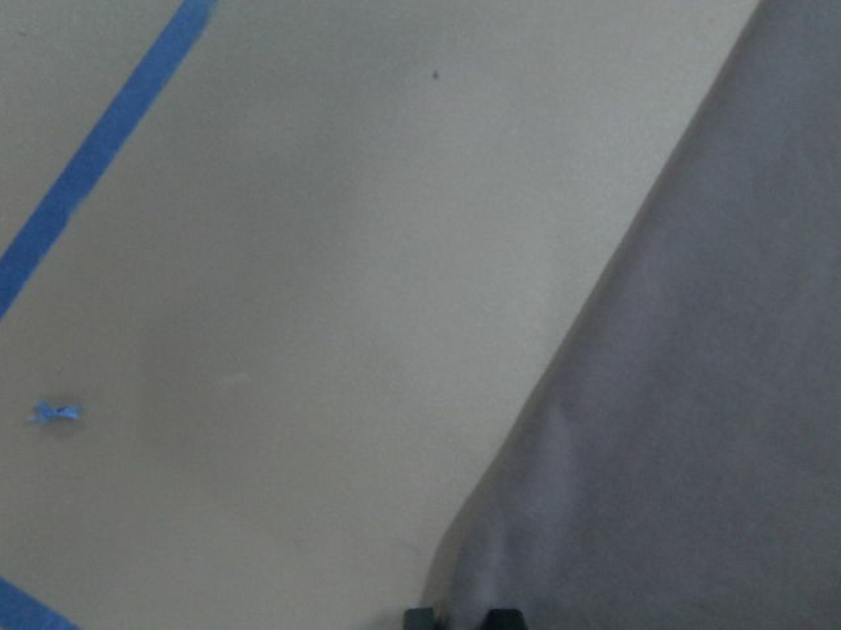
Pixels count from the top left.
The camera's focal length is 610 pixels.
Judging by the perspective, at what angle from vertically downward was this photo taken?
Approx. 9°.

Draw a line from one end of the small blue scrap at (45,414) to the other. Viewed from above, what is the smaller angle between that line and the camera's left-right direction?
Approx. 0°.

